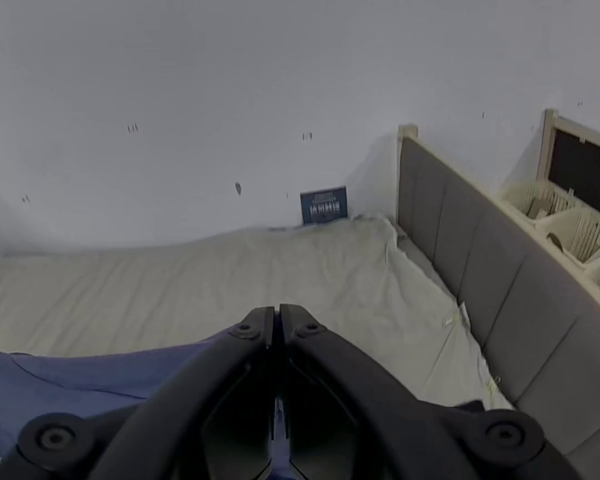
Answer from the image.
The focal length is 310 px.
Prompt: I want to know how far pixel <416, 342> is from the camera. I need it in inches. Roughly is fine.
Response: 27

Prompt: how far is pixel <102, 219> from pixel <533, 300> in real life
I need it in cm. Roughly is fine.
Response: 138

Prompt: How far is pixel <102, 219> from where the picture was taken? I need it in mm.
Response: 1118

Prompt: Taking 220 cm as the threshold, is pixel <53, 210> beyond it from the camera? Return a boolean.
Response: false

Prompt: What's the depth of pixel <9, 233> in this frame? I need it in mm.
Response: 1105

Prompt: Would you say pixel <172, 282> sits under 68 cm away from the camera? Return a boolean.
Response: false

